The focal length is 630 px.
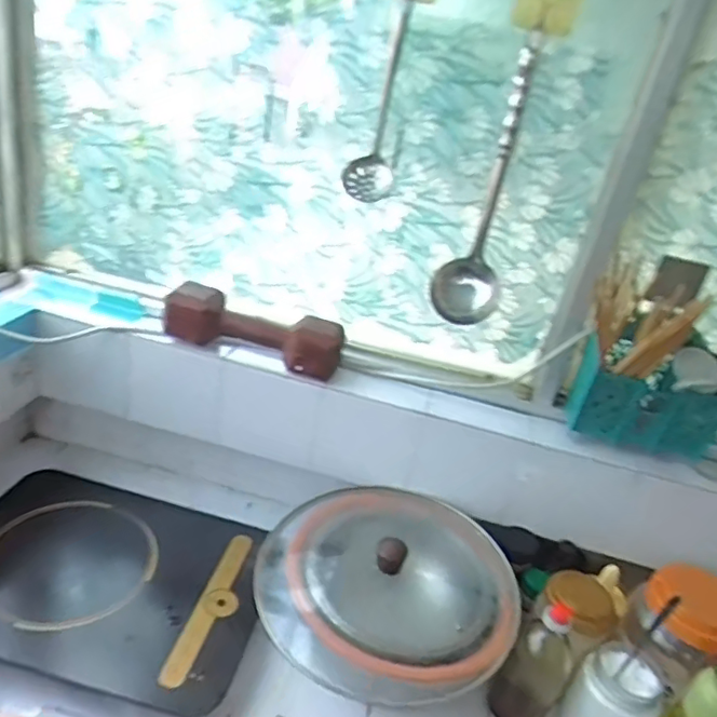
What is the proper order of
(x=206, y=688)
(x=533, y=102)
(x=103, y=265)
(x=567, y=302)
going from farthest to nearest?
(x=103, y=265)
(x=567, y=302)
(x=533, y=102)
(x=206, y=688)

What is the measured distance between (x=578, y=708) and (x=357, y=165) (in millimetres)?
741

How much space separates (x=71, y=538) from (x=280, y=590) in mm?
356

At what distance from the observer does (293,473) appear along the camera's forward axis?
40.18 inches

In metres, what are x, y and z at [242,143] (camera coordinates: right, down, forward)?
(-0.164, -0.305, 0.885)

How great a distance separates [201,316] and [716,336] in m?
0.718

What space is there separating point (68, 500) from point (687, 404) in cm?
85.5

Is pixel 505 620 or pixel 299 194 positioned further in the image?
pixel 299 194

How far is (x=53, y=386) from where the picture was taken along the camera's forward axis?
986 millimetres

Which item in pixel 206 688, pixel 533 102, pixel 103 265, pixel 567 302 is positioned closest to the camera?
pixel 206 688

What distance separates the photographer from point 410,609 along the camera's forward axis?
755mm

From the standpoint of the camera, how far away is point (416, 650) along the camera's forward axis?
2.269 ft

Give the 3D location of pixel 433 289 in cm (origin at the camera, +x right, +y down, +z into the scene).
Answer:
(10.4, -9.5, 86.6)

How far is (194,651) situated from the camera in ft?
2.397

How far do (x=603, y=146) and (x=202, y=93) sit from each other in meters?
0.538

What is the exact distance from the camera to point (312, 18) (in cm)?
79.8

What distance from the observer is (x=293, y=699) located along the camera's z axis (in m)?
0.750

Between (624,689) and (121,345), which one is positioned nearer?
(624,689)

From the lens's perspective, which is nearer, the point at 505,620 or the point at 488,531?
the point at 505,620

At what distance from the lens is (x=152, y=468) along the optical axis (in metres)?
1.086

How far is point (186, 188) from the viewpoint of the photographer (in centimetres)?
91.1

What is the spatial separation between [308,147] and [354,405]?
0.367 m

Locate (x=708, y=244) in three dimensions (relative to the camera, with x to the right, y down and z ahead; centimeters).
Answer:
(46.3, -15.1, 82.7)
